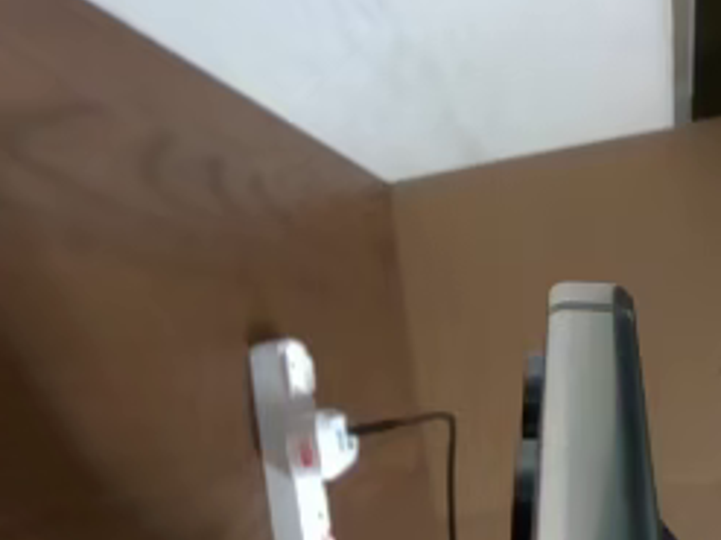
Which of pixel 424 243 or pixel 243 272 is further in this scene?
pixel 424 243

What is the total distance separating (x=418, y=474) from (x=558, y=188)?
1.212 ft

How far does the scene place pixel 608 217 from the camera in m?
1.080

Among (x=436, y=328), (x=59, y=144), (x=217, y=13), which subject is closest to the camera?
(x=59, y=144)

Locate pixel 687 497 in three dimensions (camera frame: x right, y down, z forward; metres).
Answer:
(0.366, 0.258, 1.019)

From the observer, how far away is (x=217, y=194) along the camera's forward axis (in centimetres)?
74.4

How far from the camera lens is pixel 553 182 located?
43.60 inches

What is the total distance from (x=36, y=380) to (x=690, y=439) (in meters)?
0.744

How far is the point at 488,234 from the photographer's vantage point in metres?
1.130

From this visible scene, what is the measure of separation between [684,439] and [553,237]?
0.914ft

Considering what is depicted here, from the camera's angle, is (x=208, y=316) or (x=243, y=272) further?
(x=243, y=272)

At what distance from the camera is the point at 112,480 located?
22.06 inches

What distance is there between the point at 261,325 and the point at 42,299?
256 millimetres

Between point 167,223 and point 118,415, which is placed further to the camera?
point 167,223

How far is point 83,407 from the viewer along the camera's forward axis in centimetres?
54.7

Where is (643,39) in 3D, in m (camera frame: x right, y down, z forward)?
(0.238, -0.196, 0.774)

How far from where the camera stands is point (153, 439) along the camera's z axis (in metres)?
0.604

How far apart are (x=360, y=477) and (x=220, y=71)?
0.395m

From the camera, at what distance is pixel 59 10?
1.956ft

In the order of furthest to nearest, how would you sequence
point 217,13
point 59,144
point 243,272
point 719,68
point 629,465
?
point 719,68 > point 243,272 > point 217,13 > point 59,144 > point 629,465

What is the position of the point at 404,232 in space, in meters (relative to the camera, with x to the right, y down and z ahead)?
(0.057, -0.046, 1.168)

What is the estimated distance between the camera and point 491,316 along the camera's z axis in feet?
3.676

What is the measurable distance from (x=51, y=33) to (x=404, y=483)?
0.627 meters
